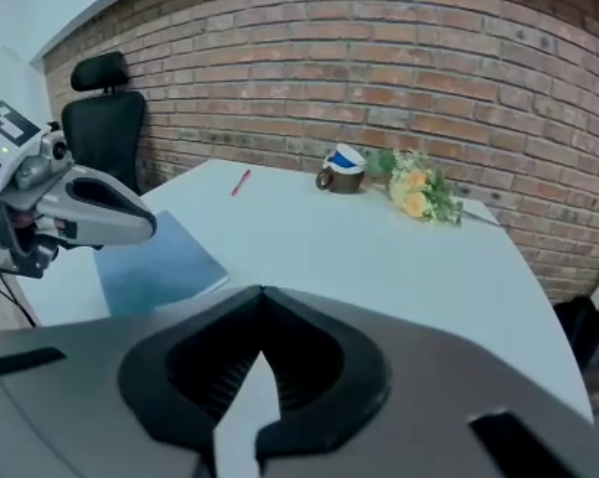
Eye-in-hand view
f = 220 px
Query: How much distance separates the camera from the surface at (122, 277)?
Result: Roughly 0.259 metres
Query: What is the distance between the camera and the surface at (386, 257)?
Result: Roughly 0.350 metres
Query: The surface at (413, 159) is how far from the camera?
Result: Roughly 0.432 metres
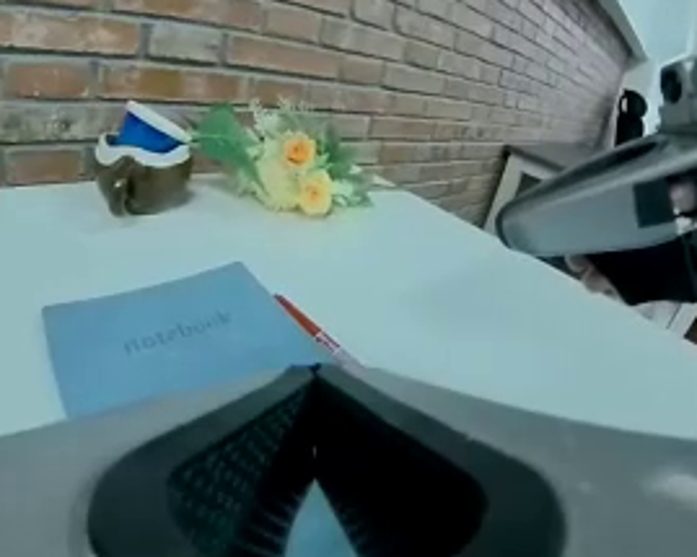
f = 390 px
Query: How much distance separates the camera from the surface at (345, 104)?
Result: Roughly 0.720 metres
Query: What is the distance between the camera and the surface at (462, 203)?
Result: Roughly 1.292 metres
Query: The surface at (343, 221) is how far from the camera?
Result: Roughly 0.455 metres
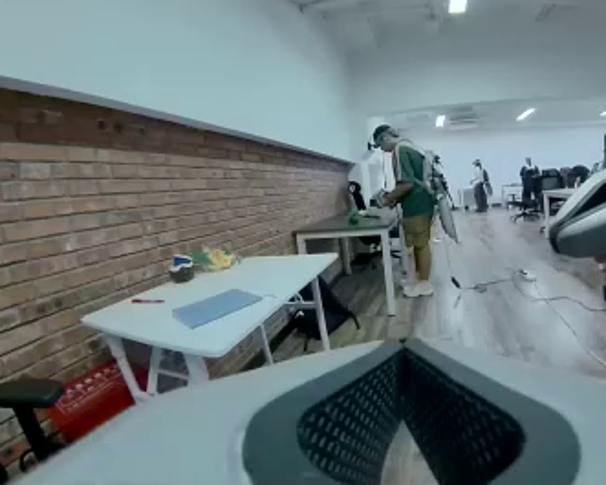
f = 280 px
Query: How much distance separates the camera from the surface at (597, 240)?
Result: Roughly 0.111 metres
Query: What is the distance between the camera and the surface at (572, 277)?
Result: Roughly 1.808 metres
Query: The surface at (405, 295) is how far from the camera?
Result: Roughly 2.509 metres
